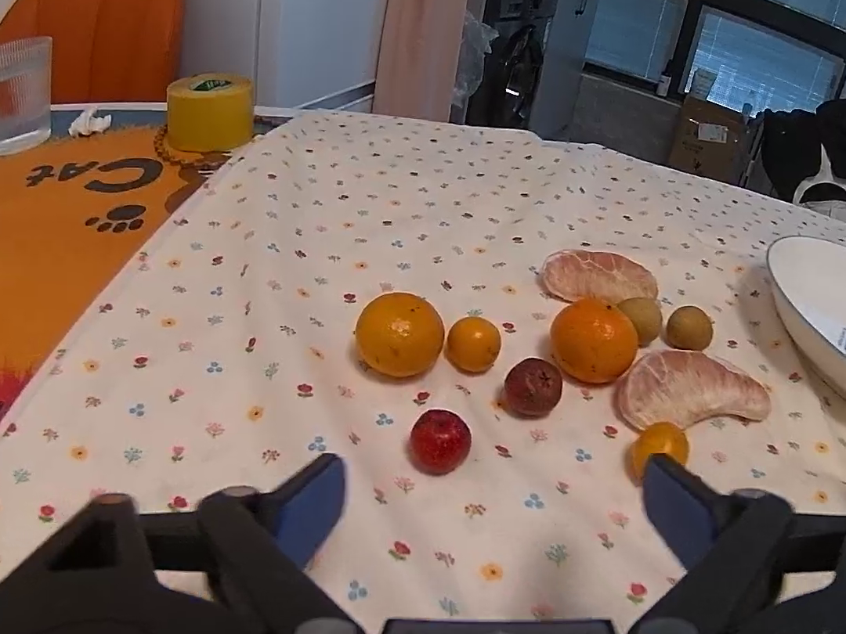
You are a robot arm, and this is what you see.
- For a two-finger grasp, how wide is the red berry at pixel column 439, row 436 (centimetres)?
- 2.4 centimetres
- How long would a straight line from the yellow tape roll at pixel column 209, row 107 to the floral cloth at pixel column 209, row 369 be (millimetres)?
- 282 millimetres
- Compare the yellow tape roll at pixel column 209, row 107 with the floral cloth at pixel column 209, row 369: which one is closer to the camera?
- the floral cloth
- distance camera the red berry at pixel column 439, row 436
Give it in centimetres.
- 21.9 centimetres
